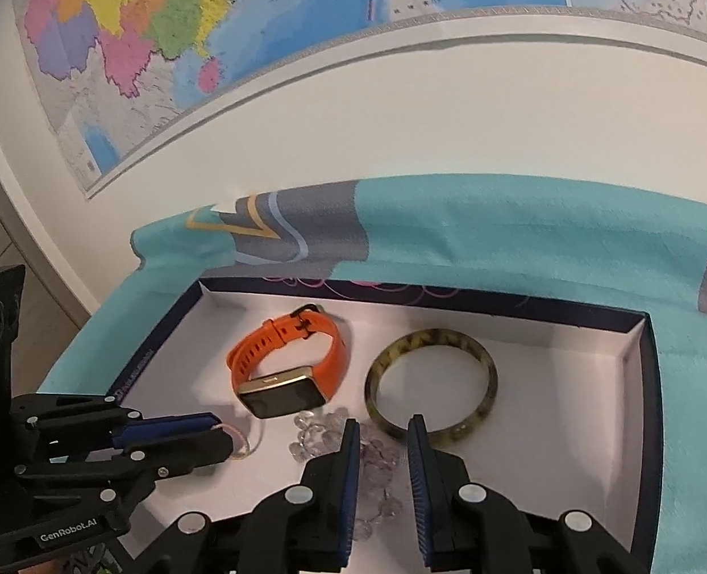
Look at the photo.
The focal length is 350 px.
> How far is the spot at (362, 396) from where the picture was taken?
The depth is 0.163 meters.
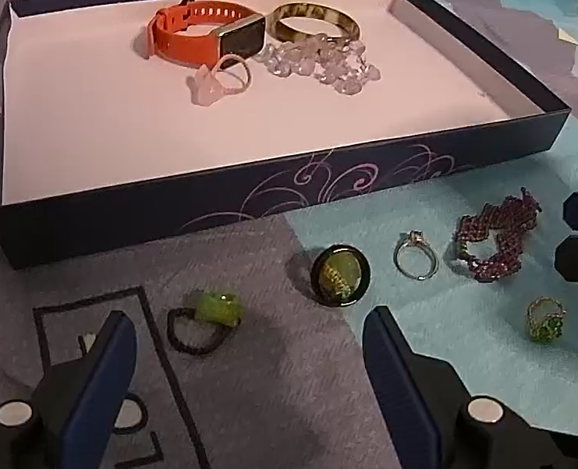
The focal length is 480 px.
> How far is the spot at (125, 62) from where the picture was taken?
The depth is 0.245 meters.
